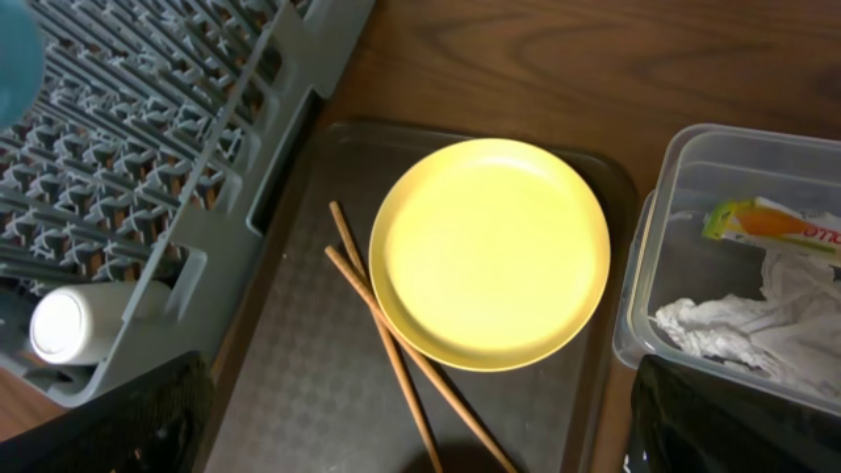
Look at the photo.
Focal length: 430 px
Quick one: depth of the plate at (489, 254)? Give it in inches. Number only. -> 13.7
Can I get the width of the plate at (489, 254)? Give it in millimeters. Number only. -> 186
